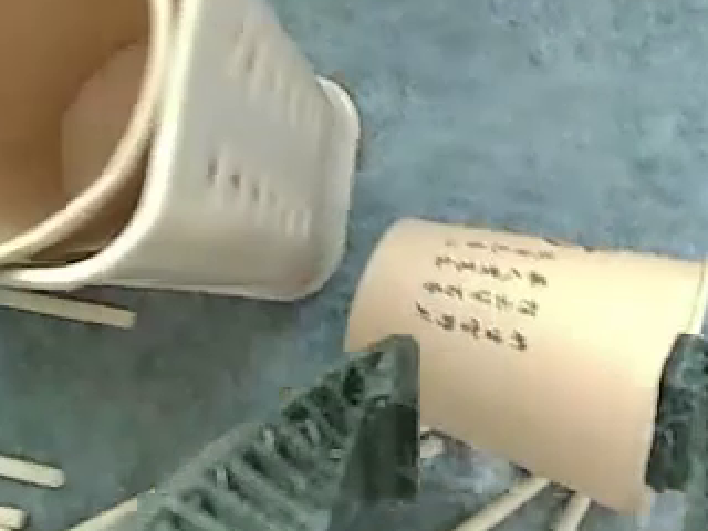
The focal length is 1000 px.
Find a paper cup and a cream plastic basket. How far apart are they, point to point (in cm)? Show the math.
Paper cup: at (547, 339), depth ≈ 24.3 cm
Cream plastic basket: at (242, 209), depth ≈ 20.9 cm
Difference across the image ≈ 7.4 cm
Depth difference = 24.3 − 20.9 = 3.4 cm
Straight-line distance = √(difference across the image² + depth difference²) = √(7.4² + 3.4²) = 8.1 cm
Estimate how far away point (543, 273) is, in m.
0.25
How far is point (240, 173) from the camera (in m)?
0.20
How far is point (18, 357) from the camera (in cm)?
31.3
